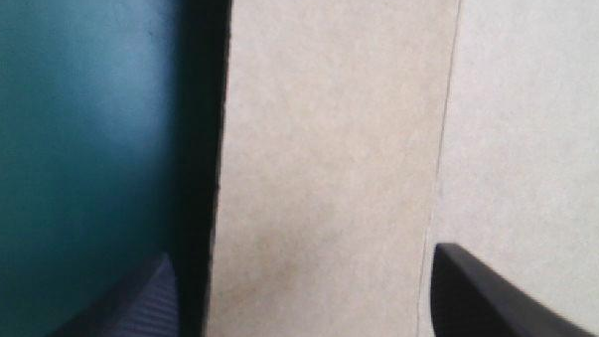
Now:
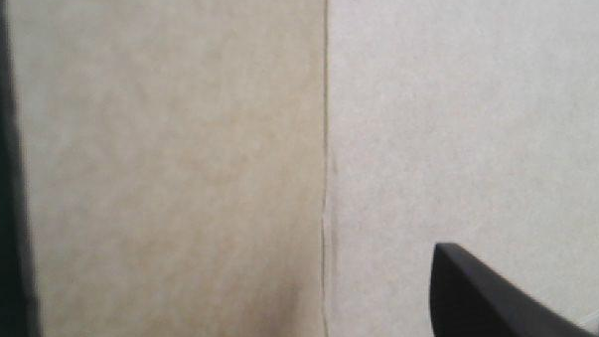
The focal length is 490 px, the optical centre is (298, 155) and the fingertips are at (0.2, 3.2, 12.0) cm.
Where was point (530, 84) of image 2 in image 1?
out of view
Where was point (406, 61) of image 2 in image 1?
[504, 114]
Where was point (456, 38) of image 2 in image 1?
[544, 100]
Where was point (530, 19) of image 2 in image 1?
out of view
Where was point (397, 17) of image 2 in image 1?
[501, 80]
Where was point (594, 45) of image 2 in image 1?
out of view
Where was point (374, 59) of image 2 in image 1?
[480, 110]
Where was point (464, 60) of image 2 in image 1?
[549, 118]
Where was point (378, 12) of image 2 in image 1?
[488, 75]
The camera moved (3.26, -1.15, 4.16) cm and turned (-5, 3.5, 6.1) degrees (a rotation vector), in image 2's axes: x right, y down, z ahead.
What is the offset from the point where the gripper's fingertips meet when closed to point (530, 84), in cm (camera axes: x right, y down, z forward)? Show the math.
Same point in image 1: out of view, so can't triangulate
Depth ≈ 20.0 cm
Right of the camera = (x - centre x) × depth / focal length = (530 - 298) × 20.0 / 490 = 9.5 cm
Down from the camera = (y - centre y) × depth / focal length = (84 - 155) × 20.0 / 490 = -2.9 cm
From the fingertips = (right, down, depth) - fingertips = (9.5, -2.9, 20.0) - (0.2, 3.2, 12.0) = (9.3, -6.1, 8.0) cm
Would closing now pinch that exact spot? no
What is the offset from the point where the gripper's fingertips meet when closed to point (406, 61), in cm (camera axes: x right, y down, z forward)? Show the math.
Same point in image 1: (504, 114)
Lens distortion: small
Corrected for the turn = (504, 114) rotated by (5, -3.5, -6.1) degrees = (464, 52)
Shift in x = 464 - 406 = 58 px
Pixels from centre = 464 - 298 = 166 px
Depth = (focal length × move right - pixels from centre × move ahead) / shift = (490 × 3.26 - 166 × 4.16) / 58 = (1597.4 - 690.56) / 58 = 906.84 / 58 = 15.6 cm
Right of the camera = (x - centre x) × depth / focal length = (406 - 298) × 15.6 / 490 = 3.4 cm
Down from the camera = (y - centre y) × depth / focal length = (61 - 155) × 15.6 / 490 = -3.0 cm
From the fingertips = (right, down, depth) - fingertips = (3.4, -3.0, 15.6) - (0.2, 3.2, 12.0) = (3.2, -6.2, 3.6) cm
Would closing now pinch that exact spot? no
